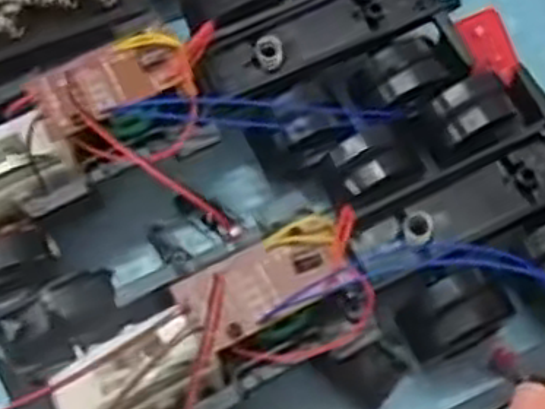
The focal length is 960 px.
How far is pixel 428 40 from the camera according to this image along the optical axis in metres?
0.318

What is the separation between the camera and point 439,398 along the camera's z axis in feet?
0.983

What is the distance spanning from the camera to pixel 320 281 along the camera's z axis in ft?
0.852

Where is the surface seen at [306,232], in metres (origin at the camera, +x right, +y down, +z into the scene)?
(0.009, 0.008, 0.265)

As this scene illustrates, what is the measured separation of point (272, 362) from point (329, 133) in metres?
0.081

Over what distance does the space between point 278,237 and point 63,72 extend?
83mm

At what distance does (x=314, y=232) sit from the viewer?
0.871 ft

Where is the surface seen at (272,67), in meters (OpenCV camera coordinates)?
(0.000, -0.045, 0.317)

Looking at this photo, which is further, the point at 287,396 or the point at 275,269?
the point at 287,396

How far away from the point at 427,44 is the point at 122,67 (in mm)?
101

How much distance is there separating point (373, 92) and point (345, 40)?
2.1cm

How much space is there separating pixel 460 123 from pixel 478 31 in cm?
4.5

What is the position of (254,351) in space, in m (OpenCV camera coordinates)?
(-0.005, 0.040, 0.265)

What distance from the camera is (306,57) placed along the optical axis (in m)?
0.319

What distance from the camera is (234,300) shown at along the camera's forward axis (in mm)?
260

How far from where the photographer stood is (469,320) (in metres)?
0.284

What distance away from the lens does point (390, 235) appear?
293mm

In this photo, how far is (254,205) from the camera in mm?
331

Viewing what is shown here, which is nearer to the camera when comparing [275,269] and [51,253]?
[275,269]

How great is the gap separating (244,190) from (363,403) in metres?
0.084
